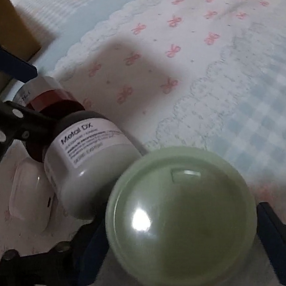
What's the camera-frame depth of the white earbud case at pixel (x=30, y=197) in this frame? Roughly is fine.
13 centimeters
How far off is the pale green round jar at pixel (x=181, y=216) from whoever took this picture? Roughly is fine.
8 centimeters
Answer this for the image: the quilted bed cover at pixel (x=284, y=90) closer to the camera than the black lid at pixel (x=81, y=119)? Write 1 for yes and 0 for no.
0
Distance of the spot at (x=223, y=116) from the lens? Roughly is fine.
13 centimeters
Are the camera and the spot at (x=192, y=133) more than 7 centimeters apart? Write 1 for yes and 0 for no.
1
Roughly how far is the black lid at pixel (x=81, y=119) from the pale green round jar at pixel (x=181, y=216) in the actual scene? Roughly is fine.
7 centimeters
